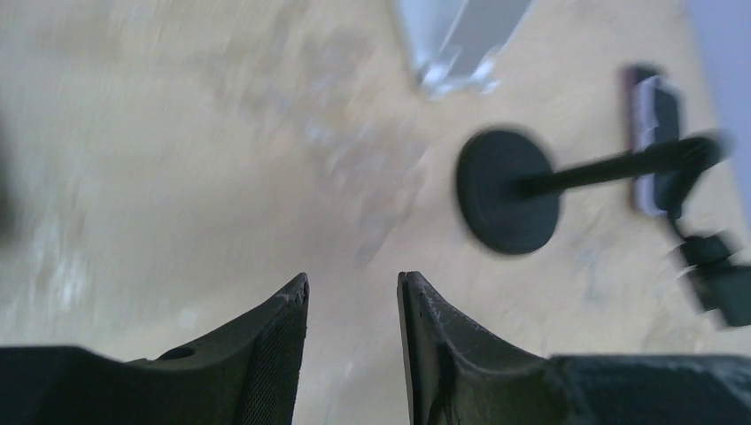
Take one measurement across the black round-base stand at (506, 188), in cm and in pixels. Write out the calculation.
Real size ≈ 10.5 cm
Edge pixels: (488, 130), (526, 252)
Apparent size = √((526 − 488)² + (252 − 130)²) = 128 px
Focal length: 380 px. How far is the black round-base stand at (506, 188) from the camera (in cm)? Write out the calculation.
Depth = focal length × real size ÷ apparent size = 380 × 10.5 ÷ 128 = 31.2 cm
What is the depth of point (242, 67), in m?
0.240
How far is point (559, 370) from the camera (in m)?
0.033
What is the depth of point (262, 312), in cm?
10.5
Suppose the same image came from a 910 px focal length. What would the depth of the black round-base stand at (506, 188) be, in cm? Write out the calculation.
Depth = focal length × real size ÷ apparent size = 910 × 10.5 ÷ 128 = 74.6 cm
